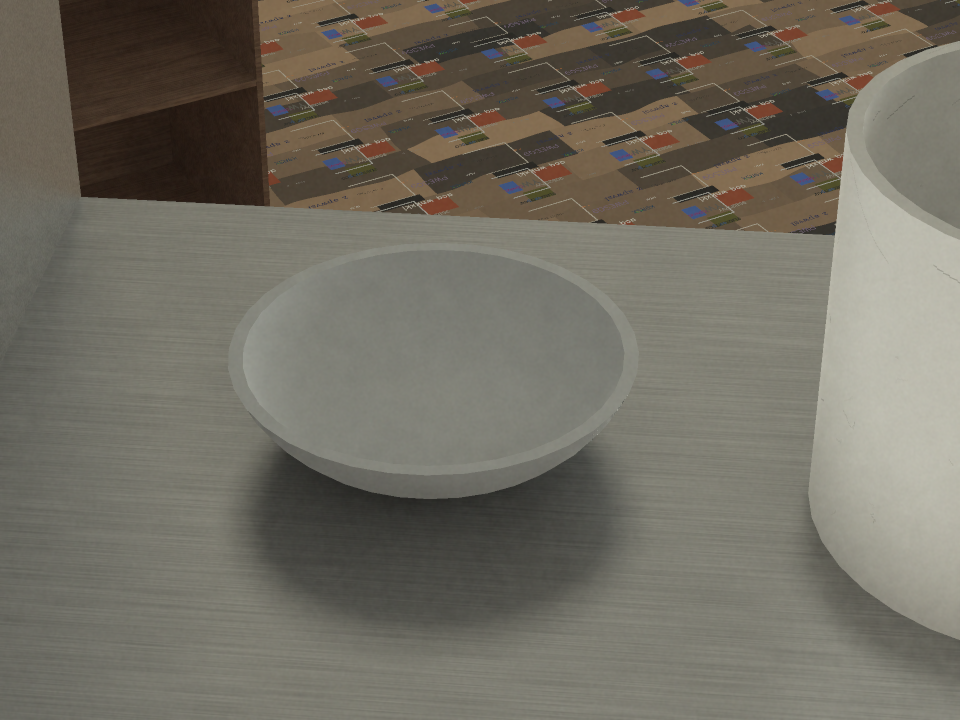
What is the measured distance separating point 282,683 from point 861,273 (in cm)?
12.9

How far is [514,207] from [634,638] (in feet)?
7.585

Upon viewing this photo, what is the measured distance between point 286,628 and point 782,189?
2.382 meters

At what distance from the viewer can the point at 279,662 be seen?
42.2 cm

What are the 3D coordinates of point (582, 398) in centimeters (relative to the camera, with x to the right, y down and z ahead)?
(2.1, 0.8, 47.6)

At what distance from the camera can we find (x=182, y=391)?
0.494 m

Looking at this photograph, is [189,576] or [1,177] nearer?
[189,576]

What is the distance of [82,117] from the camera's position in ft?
6.703

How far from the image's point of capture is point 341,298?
1.631 feet

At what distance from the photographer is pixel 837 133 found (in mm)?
2879

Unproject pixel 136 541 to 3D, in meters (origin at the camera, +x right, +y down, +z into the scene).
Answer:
(-0.068, 0.036, 0.451)

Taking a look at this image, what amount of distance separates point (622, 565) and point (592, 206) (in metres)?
2.298

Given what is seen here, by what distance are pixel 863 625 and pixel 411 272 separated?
13.3 centimetres

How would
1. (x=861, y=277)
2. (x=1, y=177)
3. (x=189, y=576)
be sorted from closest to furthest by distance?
(x=861, y=277) → (x=189, y=576) → (x=1, y=177)

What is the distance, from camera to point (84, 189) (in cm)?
234.4

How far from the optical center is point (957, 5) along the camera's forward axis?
10.443ft

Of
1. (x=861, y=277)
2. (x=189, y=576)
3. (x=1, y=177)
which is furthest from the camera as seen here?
(x=1, y=177)

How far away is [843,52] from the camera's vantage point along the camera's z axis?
10.052 feet

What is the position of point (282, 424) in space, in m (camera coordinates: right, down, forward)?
(-0.040, 0.013, 0.464)

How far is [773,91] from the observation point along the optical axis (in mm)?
2972

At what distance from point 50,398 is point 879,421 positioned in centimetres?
18.2

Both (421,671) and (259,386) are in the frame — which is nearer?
(421,671)
